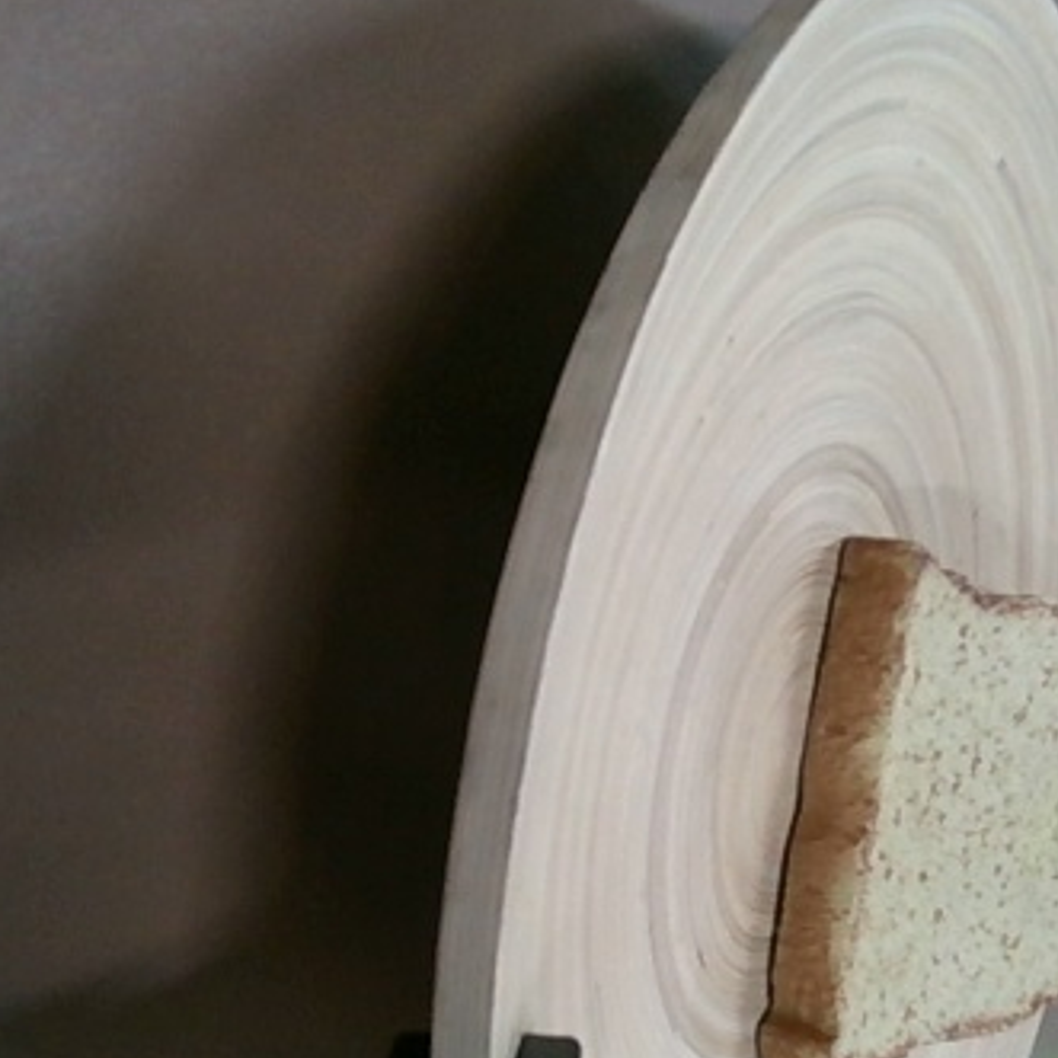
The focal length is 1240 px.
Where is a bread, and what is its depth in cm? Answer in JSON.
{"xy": [970, 755], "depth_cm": 28.0}
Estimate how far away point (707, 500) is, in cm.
20.6
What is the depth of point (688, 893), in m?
0.23
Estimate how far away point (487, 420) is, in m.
0.20
